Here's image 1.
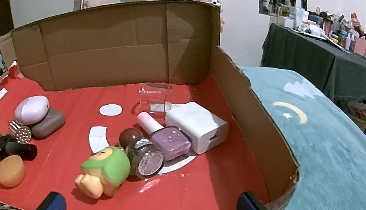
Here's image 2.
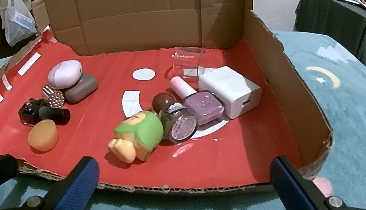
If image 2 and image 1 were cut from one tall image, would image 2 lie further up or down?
down
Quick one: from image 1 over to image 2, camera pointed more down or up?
down
